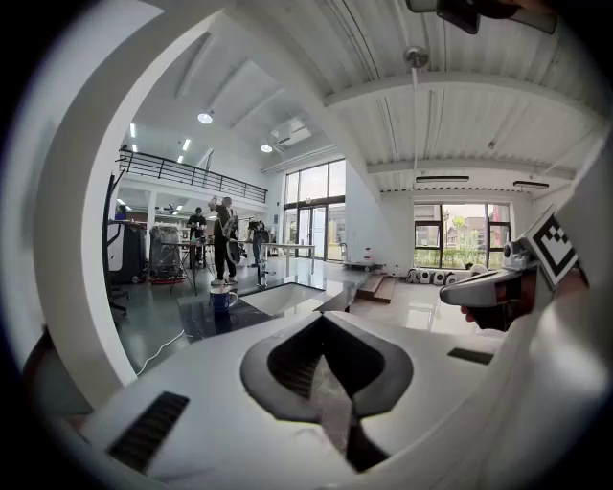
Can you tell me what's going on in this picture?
A fisheye view from a gripper shows a bright, high-ceilinged workspace with a dark table, a blue mug, people standing in the background and large windows.
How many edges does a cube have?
12 edges
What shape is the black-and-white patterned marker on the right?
Square, tilted on its corner
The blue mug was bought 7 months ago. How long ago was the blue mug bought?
7 months ago
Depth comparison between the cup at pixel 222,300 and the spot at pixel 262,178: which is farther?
Given the cup at pixel 222,300 and the spot at pixel 262,178, the farther one from the lens is the spot at pixel 262,178.
